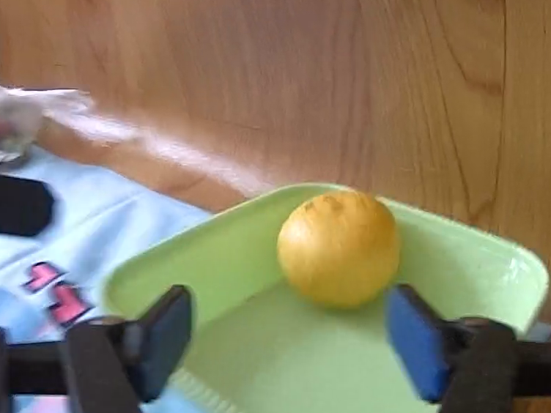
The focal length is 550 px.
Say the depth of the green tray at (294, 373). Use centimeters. 26.0
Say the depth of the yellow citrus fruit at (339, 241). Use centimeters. 27.9
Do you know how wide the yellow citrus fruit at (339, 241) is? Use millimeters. 66
